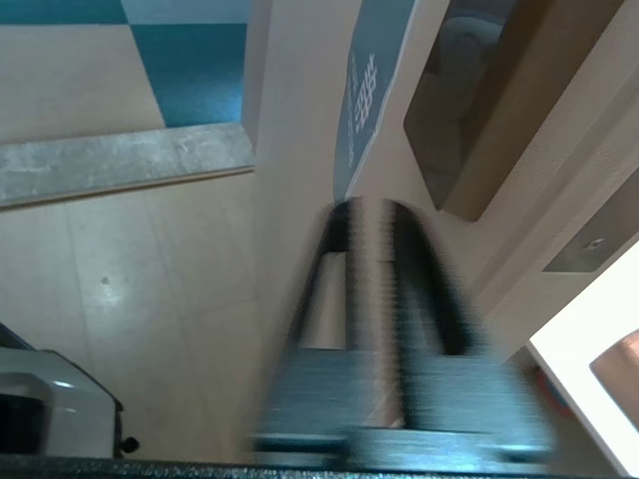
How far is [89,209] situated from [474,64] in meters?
1.271

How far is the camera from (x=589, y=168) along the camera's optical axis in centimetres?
16.1

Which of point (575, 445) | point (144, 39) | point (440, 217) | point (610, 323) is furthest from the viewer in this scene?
point (144, 39)

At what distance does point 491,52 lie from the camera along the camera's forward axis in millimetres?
173

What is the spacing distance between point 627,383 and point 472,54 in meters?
0.625

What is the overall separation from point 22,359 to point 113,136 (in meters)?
0.881

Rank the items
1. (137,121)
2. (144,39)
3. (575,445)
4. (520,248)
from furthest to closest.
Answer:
1. (144,39)
2. (137,121)
3. (575,445)
4. (520,248)

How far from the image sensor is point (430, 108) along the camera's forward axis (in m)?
0.224

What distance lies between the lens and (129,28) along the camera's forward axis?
1.878 metres

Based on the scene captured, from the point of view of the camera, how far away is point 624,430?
61.6 centimetres

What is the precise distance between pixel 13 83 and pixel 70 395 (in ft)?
4.232

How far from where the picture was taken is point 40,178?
1269 mm

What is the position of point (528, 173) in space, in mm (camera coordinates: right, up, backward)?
(84, 27, -181)

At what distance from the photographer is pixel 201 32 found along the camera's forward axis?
6.393 feet

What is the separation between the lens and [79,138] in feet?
4.567

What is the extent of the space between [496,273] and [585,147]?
0.068m

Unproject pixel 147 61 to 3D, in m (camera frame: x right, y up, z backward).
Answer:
(-0.660, 0.686, -1.752)

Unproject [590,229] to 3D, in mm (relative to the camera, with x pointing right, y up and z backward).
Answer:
(106, 4, -176)

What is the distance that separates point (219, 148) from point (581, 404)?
1.213m

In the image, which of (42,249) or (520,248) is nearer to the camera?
(520,248)

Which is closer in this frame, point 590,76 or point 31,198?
point 590,76

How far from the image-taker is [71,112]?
1.481m

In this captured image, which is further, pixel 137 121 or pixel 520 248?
pixel 137 121
